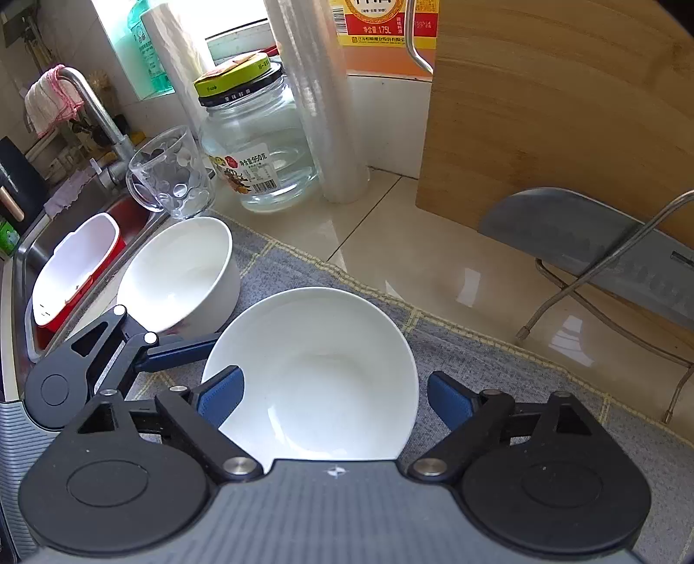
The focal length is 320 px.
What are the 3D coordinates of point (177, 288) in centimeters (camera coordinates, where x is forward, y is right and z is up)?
(26.8, -14.3, 0.8)

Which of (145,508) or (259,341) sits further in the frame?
(259,341)

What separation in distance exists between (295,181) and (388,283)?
14.5cm

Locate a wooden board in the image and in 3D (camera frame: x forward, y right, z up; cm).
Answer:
[560, 113], at (11.3, 11.2, 9.2)

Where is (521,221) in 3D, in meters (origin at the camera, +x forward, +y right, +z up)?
(0.154, 0.102, 0.042)

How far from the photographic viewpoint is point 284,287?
25.4 centimetres

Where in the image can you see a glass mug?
(171, 174)

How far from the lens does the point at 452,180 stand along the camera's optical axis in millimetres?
174

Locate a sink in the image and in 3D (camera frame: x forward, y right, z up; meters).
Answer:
(74,269), at (0.432, -0.463, 0.049)

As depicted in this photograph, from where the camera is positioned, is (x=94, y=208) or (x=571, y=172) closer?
(x=571, y=172)

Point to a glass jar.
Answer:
(256, 148)

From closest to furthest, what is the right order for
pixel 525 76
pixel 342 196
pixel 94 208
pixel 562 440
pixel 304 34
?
pixel 562 440
pixel 525 76
pixel 304 34
pixel 342 196
pixel 94 208

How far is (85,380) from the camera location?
4.85 inches

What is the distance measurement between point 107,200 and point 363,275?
52.0 centimetres

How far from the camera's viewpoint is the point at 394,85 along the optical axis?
0.757 ft

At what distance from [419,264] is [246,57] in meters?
0.24

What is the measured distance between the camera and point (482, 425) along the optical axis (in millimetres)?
72

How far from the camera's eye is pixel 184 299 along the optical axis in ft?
0.87

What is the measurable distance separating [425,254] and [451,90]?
13.1cm

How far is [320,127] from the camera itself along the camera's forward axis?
244 millimetres

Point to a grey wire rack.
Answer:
(607, 260)

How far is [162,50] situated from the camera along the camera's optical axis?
23.6 cm
